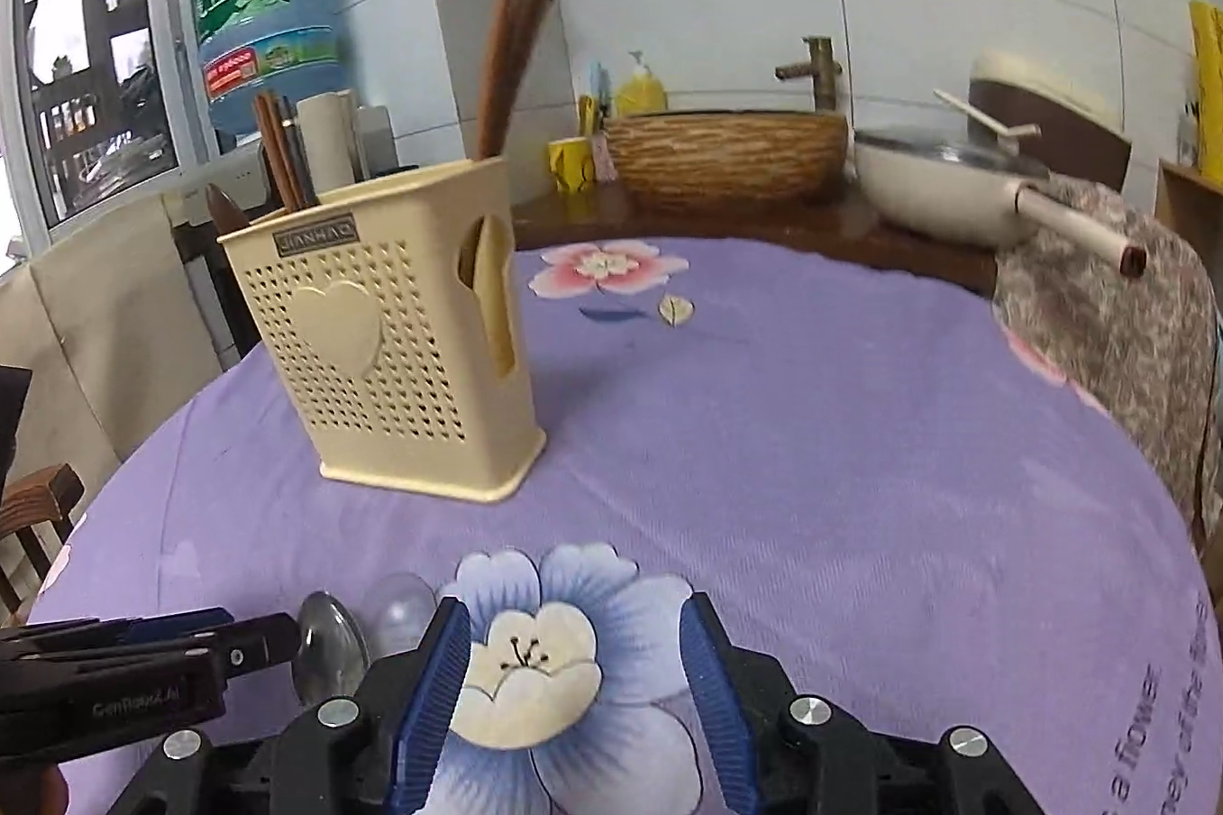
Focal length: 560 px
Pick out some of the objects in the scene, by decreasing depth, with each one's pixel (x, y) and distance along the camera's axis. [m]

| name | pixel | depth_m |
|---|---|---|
| yellow cup | [572, 169] | 0.975 |
| yellow soap bottle | [643, 93] | 0.912 |
| bronze faucet | [821, 67] | 0.707 |
| woven brown basin | [671, 159] | 0.652 |
| white frying pan | [940, 187] | 0.473 |
| beige plastic utensil holder | [386, 310] | 0.217 |

